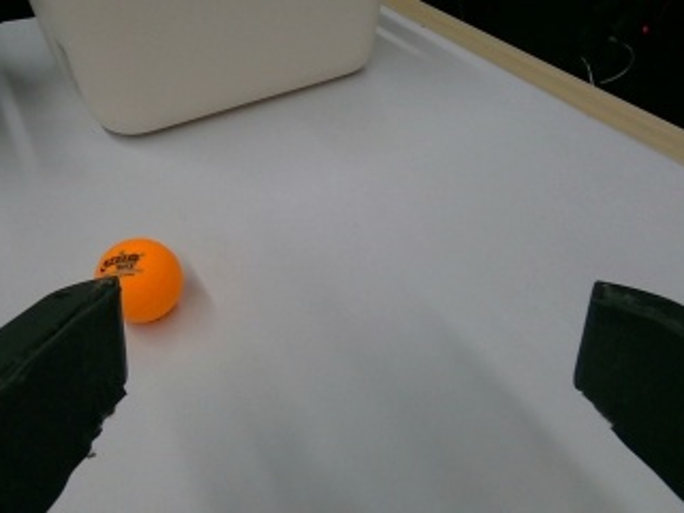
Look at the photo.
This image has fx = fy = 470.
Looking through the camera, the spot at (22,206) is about 267 mm away.
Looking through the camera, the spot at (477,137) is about 358 mm away.
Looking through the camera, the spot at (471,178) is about 323 mm away.
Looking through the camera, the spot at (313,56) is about 361 mm away.
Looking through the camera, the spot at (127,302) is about 197 mm away.
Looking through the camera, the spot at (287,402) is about 203 mm away.
